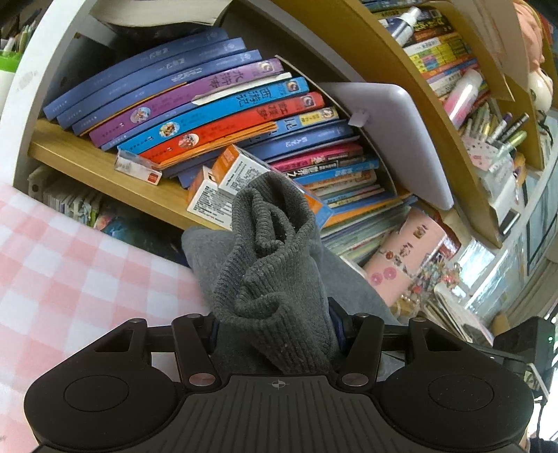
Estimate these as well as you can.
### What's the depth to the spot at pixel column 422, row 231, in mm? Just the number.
364

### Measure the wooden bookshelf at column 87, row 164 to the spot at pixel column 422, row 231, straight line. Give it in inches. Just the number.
18

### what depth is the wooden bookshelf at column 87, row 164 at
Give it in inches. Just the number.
8

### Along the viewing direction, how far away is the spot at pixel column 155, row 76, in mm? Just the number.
218

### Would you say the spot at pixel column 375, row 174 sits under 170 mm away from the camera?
no

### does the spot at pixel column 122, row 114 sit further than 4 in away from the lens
yes

